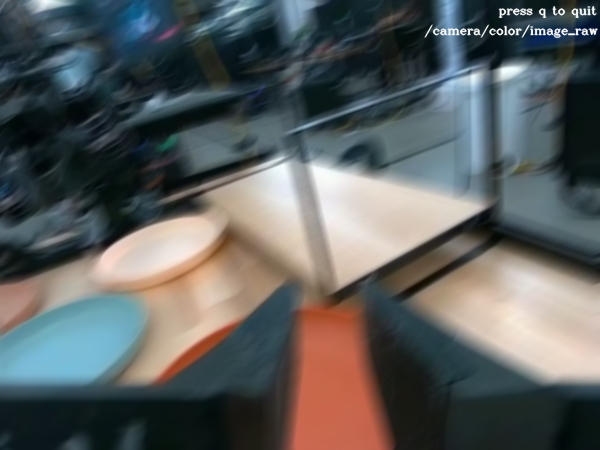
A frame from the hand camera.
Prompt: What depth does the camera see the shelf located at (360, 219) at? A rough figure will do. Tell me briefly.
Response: Maybe 42 cm.

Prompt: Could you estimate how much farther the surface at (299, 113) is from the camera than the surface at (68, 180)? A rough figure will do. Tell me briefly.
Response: About 391 cm further away.

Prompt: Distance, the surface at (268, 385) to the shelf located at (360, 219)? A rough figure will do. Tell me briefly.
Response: approx 37 cm

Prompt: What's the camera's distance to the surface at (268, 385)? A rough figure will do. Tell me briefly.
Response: Looks like 6 cm.

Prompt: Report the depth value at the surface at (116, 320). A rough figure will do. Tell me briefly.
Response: That's 46 cm.

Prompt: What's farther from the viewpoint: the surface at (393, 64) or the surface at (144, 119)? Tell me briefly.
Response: The surface at (393, 64) is more distant.

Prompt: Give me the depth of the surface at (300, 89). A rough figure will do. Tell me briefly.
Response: Roughly 412 cm from the viewpoint.

